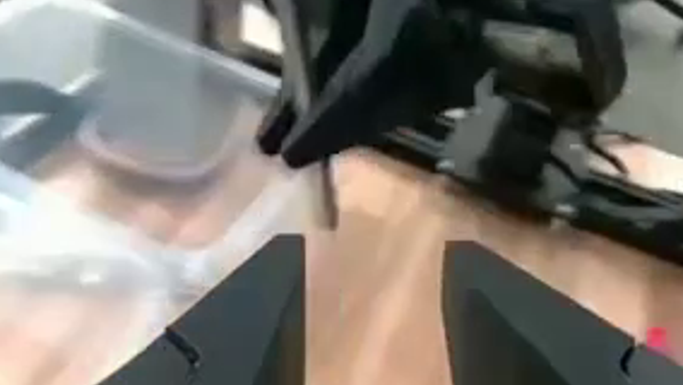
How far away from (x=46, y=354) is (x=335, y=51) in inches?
12.25

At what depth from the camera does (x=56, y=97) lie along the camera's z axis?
2.027 ft

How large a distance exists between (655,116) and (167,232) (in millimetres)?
2432

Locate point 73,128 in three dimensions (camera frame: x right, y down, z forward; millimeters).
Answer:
(-231, -55, 658)

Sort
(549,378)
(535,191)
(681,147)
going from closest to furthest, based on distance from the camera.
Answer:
(549,378)
(535,191)
(681,147)

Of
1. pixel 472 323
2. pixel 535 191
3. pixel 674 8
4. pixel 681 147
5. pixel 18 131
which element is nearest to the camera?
pixel 472 323

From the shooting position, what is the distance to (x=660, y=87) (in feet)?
9.394

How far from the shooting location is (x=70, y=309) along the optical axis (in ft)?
1.751

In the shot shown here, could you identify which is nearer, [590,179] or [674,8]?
[590,179]

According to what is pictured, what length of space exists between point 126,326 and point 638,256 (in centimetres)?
44.6

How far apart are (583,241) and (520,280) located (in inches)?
25.30

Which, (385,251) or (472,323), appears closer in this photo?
(472,323)

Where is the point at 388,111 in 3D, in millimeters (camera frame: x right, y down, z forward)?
(18, -32, 310)

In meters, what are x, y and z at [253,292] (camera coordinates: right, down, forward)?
(-0.010, 0.011, 0.087)

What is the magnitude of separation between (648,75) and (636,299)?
2.473 metres

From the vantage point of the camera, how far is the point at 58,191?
61.6cm

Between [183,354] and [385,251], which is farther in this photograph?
[385,251]

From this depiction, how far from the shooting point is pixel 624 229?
0.709m

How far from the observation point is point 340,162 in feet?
2.384

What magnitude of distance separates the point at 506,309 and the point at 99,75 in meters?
0.567

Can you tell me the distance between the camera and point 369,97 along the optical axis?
300 mm

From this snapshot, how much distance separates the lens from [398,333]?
57.8 centimetres

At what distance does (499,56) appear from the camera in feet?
1.011
